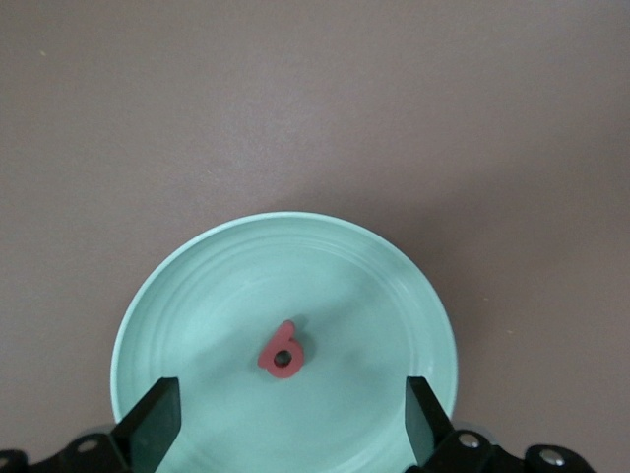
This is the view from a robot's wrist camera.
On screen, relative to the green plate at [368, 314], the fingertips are lower.
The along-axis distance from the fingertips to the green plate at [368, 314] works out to 7 cm.
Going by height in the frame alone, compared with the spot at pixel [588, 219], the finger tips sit lower.
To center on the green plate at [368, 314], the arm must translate right.
